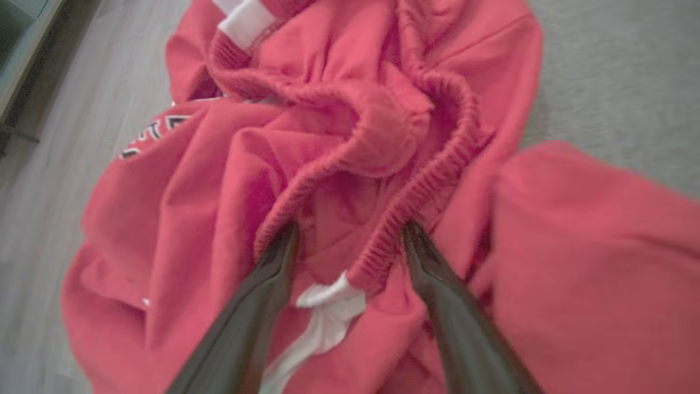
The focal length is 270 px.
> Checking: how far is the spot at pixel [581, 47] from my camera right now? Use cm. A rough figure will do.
~12cm
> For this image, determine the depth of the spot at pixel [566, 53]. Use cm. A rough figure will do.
~12cm
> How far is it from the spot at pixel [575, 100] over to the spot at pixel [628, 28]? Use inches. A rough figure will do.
~2in
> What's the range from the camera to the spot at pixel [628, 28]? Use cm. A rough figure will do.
~12cm
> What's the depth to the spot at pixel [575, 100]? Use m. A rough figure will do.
~0.11m
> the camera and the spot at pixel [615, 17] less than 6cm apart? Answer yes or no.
No
